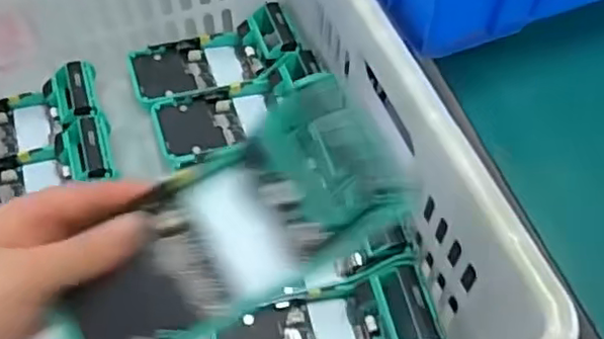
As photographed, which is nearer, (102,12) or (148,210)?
(148,210)

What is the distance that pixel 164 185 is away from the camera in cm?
31.7

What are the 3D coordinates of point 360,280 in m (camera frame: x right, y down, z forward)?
(0.047, 0.089, 0.510)

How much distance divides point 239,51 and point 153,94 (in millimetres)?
108

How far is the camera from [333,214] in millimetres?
287

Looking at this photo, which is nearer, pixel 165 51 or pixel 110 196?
pixel 110 196

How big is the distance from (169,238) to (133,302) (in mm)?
36

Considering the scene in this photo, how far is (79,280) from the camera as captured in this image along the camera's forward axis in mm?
293

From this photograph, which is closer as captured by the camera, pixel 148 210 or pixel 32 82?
pixel 148 210

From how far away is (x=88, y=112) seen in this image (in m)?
0.588

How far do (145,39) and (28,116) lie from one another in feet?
0.487

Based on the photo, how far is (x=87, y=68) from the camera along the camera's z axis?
2.050 ft

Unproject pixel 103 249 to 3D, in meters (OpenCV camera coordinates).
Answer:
(-0.096, 0.039, 0.300)

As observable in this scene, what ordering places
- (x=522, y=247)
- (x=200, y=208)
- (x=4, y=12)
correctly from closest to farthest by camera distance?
(x=200, y=208)
(x=522, y=247)
(x=4, y=12)

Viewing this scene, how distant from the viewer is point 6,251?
0.277m

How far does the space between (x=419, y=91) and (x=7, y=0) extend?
1.224ft

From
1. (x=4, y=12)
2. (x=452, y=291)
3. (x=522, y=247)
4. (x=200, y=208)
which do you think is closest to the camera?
(x=200, y=208)

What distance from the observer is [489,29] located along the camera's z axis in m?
0.542

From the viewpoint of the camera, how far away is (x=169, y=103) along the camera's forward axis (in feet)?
2.014

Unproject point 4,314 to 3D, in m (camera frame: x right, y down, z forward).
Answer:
(-0.132, 0.064, 0.273)

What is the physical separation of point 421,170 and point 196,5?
0.295 m

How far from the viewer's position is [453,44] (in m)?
0.547

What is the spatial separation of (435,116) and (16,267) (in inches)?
10.95
